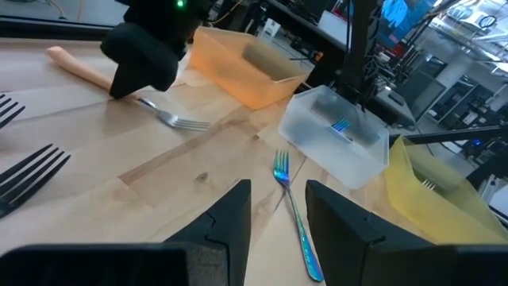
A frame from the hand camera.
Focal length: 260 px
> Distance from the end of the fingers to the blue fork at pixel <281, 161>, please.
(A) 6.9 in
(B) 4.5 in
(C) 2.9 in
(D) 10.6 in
D
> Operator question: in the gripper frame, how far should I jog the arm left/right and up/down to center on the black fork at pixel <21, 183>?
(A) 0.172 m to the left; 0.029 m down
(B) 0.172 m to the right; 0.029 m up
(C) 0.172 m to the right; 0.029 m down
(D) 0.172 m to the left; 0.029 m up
A
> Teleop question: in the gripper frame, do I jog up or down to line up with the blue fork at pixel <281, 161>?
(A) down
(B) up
A
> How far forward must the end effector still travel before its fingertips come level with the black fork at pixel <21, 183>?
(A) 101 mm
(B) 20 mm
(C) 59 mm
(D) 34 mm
C
